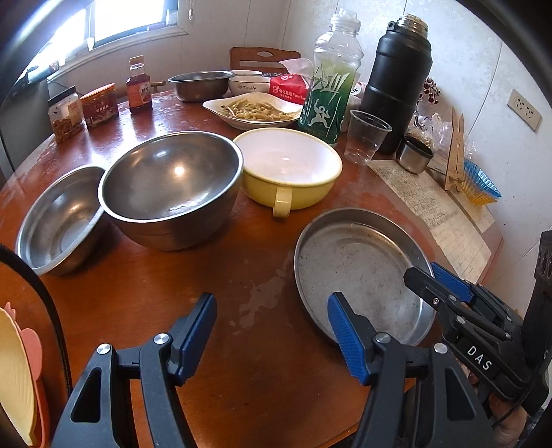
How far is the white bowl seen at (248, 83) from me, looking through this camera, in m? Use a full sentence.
The white bowl seen at (248, 83) lies at roughly 0.356 metres from the camera.
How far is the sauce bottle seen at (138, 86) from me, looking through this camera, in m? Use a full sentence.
The sauce bottle seen at (138, 86) lies at roughly 0.310 metres from the camera.
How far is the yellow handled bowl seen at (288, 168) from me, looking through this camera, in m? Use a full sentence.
The yellow handled bowl seen at (288, 168) lies at roughly 0.236 metres from the camera.
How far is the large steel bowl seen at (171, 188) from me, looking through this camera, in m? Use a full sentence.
The large steel bowl seen at (171, 188) lies at roughly 0.173 metres from the camera.
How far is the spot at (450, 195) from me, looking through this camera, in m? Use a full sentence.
The spot at (450, 195) lies at roughly 0.309 metres from the camera.
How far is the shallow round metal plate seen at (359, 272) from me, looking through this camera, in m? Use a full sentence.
The shallow round metal plate seen at (359, 272) lies at roughly 0.176 metres from the camera.
